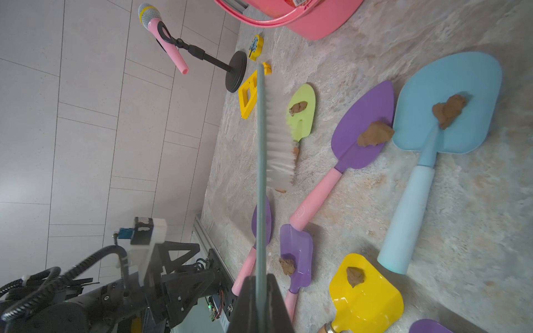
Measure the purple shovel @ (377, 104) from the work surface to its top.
3.5 centimeters
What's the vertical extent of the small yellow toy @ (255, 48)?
1.7 centimeters
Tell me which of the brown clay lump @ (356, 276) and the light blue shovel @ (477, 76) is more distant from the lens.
the brown clay lump
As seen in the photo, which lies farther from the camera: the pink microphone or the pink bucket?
the pink microphone
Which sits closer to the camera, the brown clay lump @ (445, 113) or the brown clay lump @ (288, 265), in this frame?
the brown clay lump @ (445, 113)
